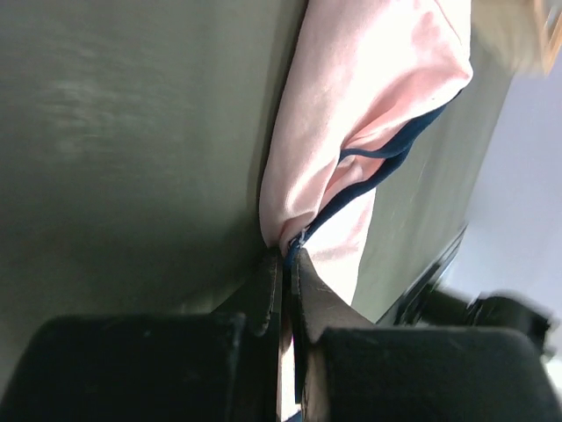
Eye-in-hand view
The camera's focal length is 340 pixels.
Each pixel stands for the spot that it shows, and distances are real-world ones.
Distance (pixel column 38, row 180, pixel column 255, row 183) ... 7.1 cm
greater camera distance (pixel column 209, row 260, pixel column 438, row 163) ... pixel column 438, row 163
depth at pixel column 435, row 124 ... 30.3 cm
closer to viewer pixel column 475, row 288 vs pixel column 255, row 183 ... pixel column 255, row 183
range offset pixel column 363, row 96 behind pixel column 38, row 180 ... 6.1 cm
